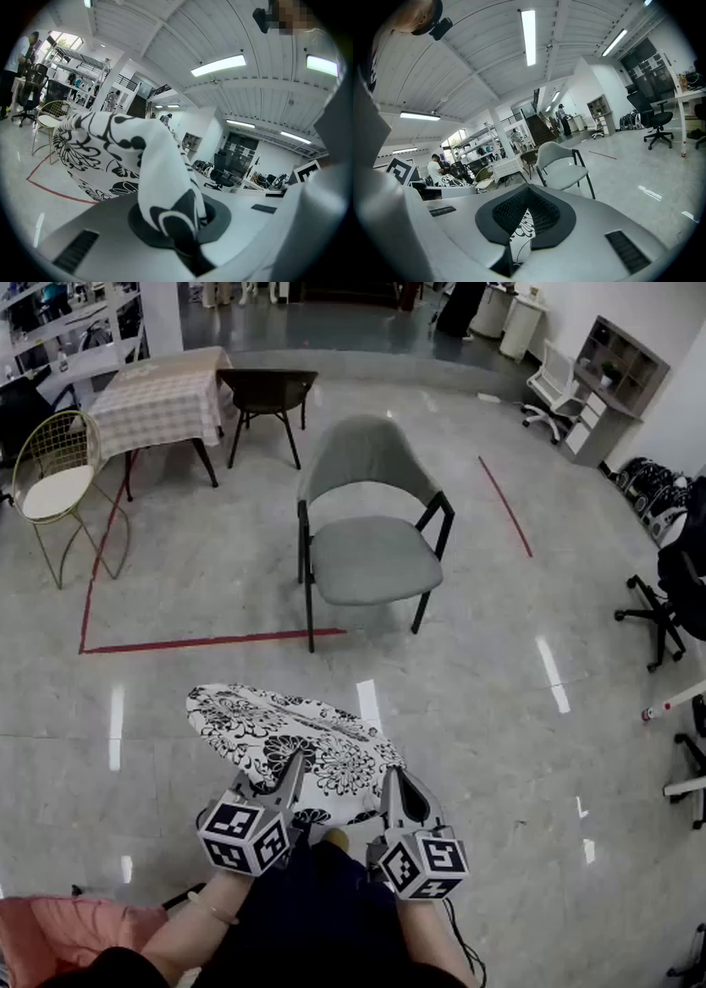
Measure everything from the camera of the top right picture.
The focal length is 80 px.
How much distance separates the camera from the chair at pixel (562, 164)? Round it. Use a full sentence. Seen from the camera, the chair at pixel (562, 164) lies at a depth of 2.1 m.
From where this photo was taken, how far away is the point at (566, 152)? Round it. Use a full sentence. Looking through the camera, the point at (566, 152) is about 1.0 m away.
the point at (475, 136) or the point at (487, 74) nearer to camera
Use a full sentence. Comparing the point at (475, 136) and the point at (487, 74), the smaller distance from the camera belongs to the point at (487, 74).
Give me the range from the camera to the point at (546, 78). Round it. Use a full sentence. Relative to the camera, the point at (546, 78) sits at a depth of 2.7 m.
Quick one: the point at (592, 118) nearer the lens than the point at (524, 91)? yes
